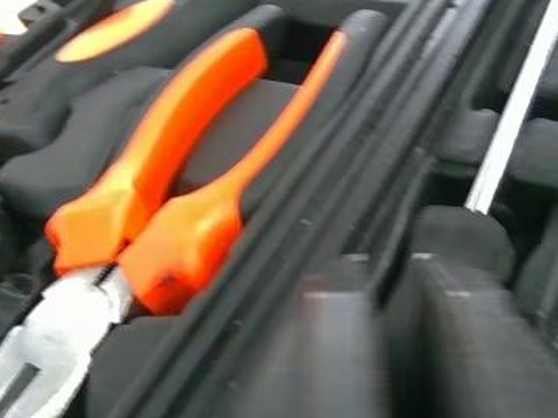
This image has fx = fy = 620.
Prompt: Would the spot at 258,132 be more than 300 mm from the camera in this shot? True or false?
Response: False

Prompt: Tell which is farther away: the spot at 504,215 or the spot at 140,50. Reply in plain English.
Response: Of the spot at 504,215 and the spot at 140,50, the more remote from the camera is the spot at 140,50.

Prompt: How far does the spot at 221,33 lie from the point of view of this shot? Reply in plain English.
Response: The spot at 221,33 sits 174 mm from the camera.

Prompt: What's the distance to the spot at 297,250 from the camera position? Reply in plain English.
Response: Measured from the camera, the spot at 297,250 is 112 mm away.

